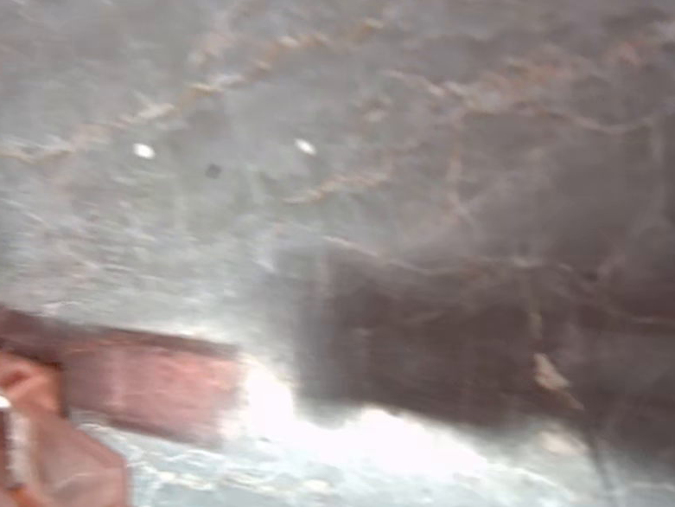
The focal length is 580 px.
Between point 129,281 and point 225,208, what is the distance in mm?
33

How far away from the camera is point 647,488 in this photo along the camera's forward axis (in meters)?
0.118

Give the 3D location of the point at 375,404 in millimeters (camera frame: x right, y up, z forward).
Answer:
(7, -31, 129)

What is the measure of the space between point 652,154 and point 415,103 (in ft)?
0.126

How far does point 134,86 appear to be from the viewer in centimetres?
12.8

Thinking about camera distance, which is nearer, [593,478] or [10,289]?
[593,478]

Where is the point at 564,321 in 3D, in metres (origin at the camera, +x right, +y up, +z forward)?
(0.040, -0.012, 0.116)

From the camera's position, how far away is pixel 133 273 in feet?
0.453

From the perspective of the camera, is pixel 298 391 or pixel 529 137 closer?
pixel 529 137

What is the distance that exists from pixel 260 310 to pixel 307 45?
0.052 m

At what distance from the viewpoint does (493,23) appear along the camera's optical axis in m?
0.109

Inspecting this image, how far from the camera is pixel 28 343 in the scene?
152 mm

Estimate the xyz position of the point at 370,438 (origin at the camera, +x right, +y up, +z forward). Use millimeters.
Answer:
(6, -39, 131)

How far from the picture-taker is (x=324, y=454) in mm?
135

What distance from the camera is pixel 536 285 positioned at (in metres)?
0.116

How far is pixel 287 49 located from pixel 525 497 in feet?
0.317

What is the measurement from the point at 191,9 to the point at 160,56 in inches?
0.44

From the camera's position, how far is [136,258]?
0.450 feet

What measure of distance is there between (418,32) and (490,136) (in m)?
0.021

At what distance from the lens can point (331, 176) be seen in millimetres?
121

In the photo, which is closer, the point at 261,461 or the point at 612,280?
the point at 612,280
